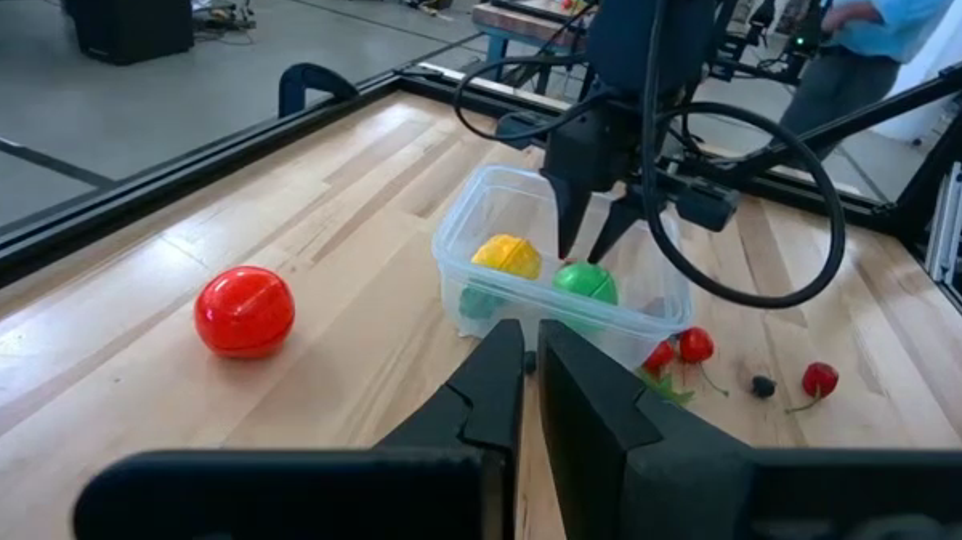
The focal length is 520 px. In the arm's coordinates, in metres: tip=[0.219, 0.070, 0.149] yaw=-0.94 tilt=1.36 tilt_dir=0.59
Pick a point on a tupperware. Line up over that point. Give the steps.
Tupperware: at (504, 237)
Spot straight below the gripper: below the image
Offset right in the image ≈ 0.021 m
Offset up in the image ≈ 0.254 m
Image right, in the arm's axes = (cos(yaw), sin(yaw)) = (cos(-0.94), sin(-0.94)) = (0.590, -0.808)
Image up, in the arm's axes = (-sin(yaw), cos(yaw)) = (0.808, 0.590)
Move = offset right × image right + offset up × image up = 0.021 × (0.590, -0.808) + 0.254 × (0.808, 0.590) = (0.218, 0.133) m
New position = tip + move = (0.219, 0.070) + (0.218, 0.133) = (0.437, 0.203) m
Length of the move = √(0.218² + 0.133²) = 0.255 m
Lined up before the move (within 0.02 m)? 0.255 ≥ 0.02, so no
